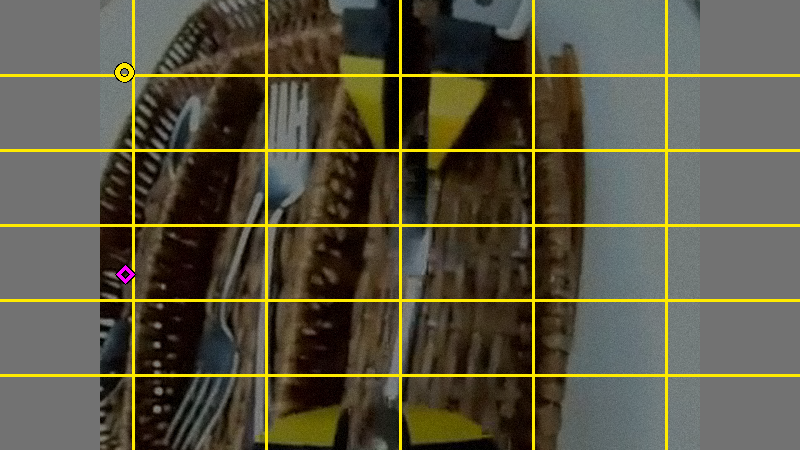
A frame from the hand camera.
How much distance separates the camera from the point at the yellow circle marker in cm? About 32.5 centimeters
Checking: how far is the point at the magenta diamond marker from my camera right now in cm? About 18.1 centimeters
